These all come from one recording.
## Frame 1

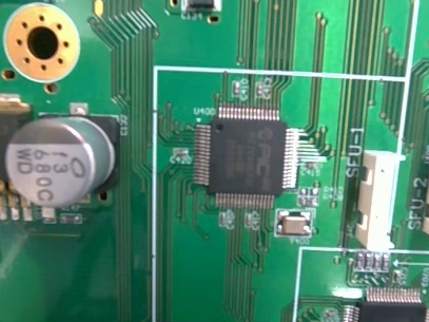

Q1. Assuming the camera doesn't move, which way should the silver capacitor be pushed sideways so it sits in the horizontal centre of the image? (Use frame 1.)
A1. Right

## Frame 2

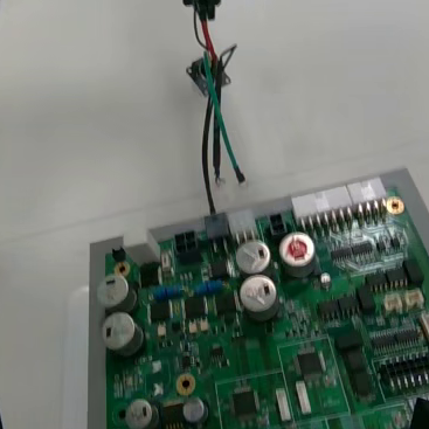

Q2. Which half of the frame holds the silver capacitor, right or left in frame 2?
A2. Right

